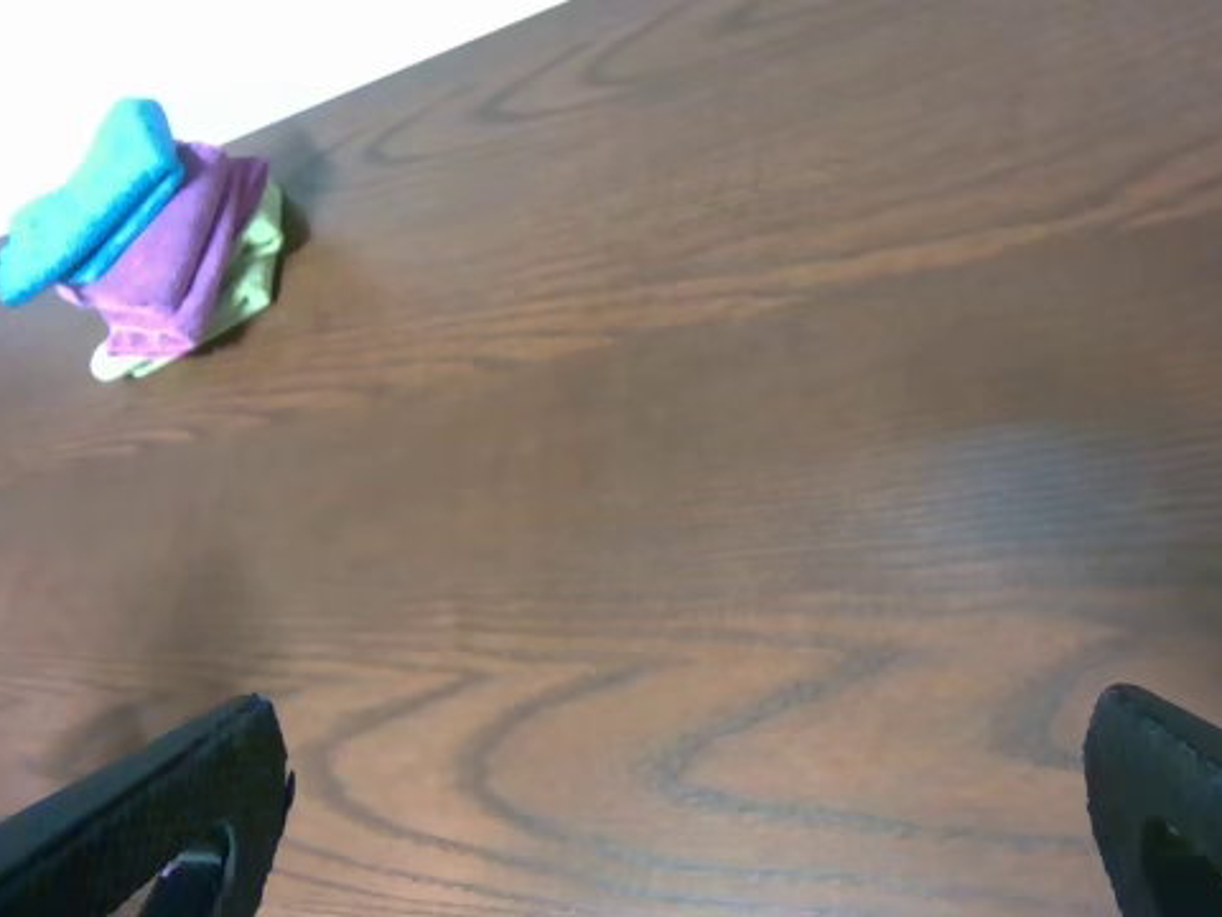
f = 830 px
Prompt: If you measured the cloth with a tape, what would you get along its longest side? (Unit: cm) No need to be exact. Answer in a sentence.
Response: The span of the cloth along its longest direction is 17 cm.

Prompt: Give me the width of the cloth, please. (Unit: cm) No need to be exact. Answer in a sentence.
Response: From the image, the width of the cloth is estimated at 7 cm.

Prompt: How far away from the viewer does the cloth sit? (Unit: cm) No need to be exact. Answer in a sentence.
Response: In this image, the depth of the cloth is roughly 56 cm.

